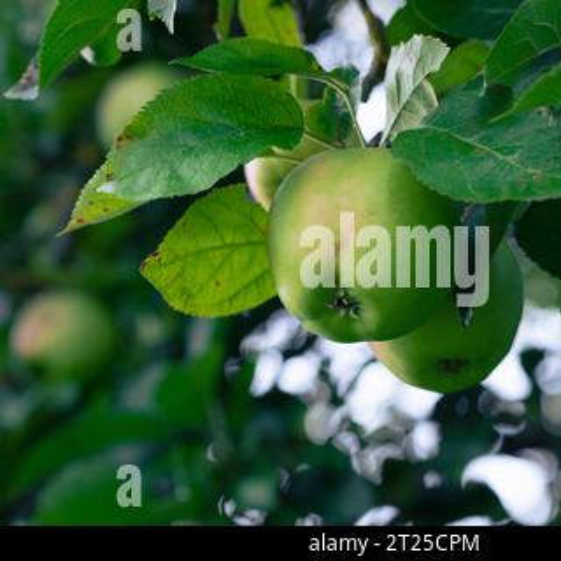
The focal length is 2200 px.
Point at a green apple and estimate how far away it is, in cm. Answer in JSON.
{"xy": [369, 207], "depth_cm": 77.2}
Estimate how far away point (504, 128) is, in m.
0.780
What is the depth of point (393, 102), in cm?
83.1
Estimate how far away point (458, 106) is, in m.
0.793
